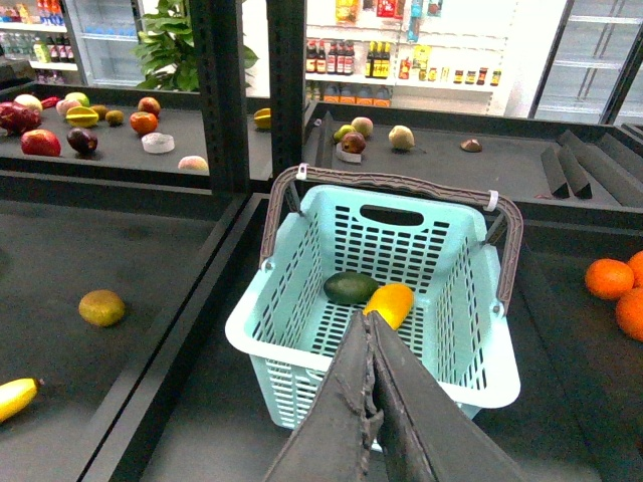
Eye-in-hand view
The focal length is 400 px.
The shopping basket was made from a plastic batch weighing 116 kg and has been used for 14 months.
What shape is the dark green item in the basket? The dark green item is a rounded oval.
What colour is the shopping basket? Pale mint green
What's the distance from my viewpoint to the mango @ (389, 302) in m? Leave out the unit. 0.671
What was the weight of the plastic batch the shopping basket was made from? 116 kg
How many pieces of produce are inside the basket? There are two pieces of produce inside the basket.
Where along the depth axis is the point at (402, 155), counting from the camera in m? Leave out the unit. 1.389
